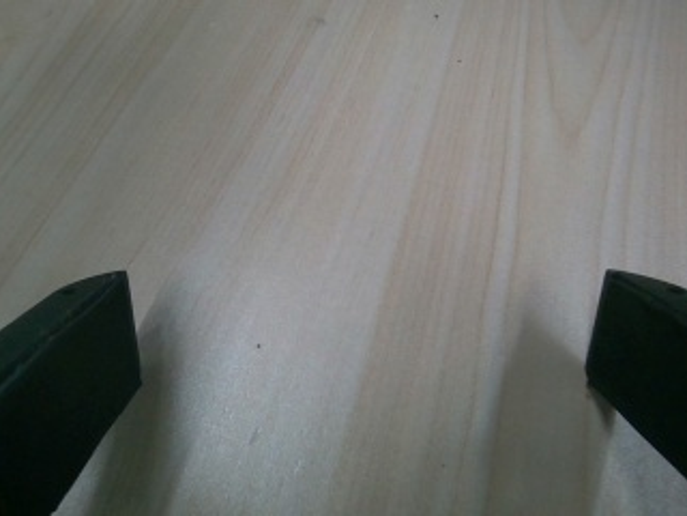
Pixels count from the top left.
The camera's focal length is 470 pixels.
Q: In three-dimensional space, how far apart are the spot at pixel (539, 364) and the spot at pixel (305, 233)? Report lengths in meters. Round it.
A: 0.06 m
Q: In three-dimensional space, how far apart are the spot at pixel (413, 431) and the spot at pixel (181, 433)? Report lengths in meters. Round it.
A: 0.05 m
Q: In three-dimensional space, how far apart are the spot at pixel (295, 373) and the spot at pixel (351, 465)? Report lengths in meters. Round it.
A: 0.02 m
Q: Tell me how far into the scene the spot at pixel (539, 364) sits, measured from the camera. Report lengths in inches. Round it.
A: 4 in
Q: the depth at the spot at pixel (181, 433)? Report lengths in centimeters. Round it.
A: 9 cm
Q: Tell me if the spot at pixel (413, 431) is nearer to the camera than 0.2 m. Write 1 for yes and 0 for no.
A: 1
